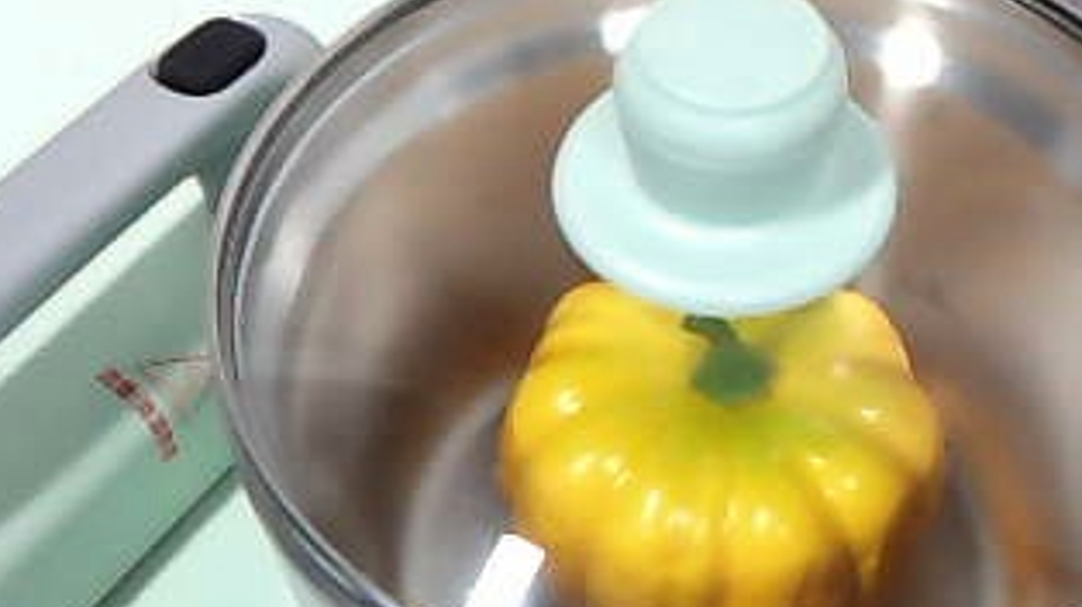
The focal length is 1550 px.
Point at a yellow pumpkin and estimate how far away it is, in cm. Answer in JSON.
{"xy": [718, 484], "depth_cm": 26.2}
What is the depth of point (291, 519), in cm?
21.4
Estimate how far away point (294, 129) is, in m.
0.26
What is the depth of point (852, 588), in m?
0.27
